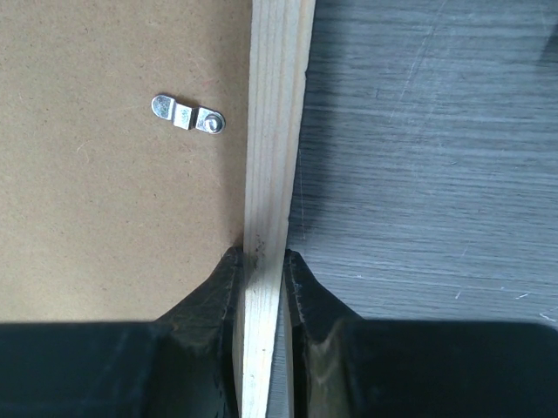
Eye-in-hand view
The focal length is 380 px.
From where this photo was taken, how far away is the spot at (12, 226) (m)?
0.157

For this image, determine the depth of the spot at (260, 92). Report lengths in m.
0.113

What's the camera depth reading for the spot at (417, 246) (m)?
0.149

Between the spot at (403, 268) and the spot at (70, 80), which is at greater depth?
spot at (403, 268)

Depth estimate for the spot at (506, 60), please. Report lengths in m.
0.108

how far the spot at (12, 226) from the spot at (70, 80)
Report lengths in m.
0.077

what depth is the spot at (380, 72) at
Report lengths in m.
0.114

